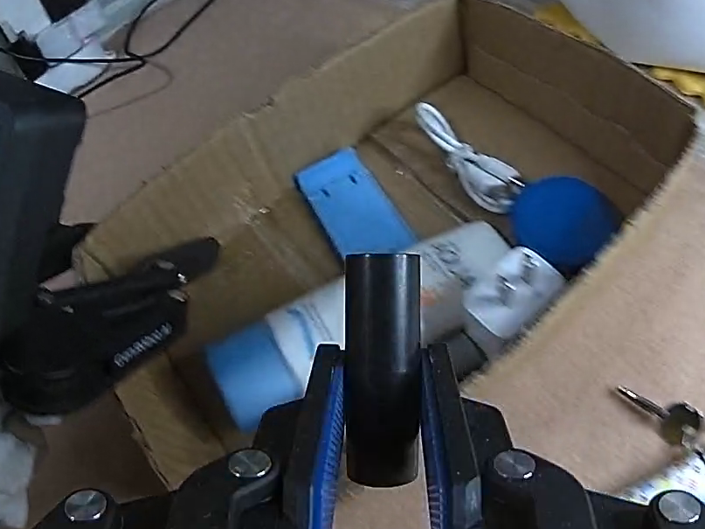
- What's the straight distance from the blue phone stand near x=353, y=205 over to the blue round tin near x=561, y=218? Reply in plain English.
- Straight-line distance, the blue phone stand near x=353, y=205 to the blue round tin near x=561, y=218: 108 mm.
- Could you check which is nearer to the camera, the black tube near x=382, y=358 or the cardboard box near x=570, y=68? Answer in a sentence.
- From the camera's viewpoint, the closer of the black tube near x=382, y=358 and the cardboard box near x=570, y=68 is the black tube.
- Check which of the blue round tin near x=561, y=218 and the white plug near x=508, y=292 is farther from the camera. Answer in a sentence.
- Given the blue round tin near x=561, y=218 and the white plug near x=508, y=292, the farther one from the lens is the blue round tin.
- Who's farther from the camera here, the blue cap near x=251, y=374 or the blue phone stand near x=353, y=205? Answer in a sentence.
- In this photo, of the blue cap near x=251, y=374 and the blue phone stand near x=353, y=205, the more distant one is the blue phone stand.
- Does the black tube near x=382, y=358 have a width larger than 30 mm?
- nope
